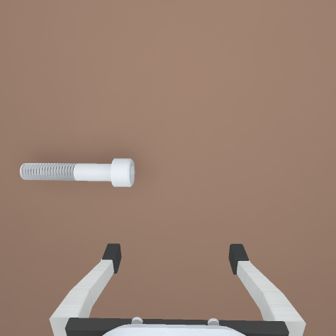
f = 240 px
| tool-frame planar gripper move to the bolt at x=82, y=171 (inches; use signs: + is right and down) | -3.9, -0.8 |
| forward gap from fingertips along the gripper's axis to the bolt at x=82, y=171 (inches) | 3.8 |
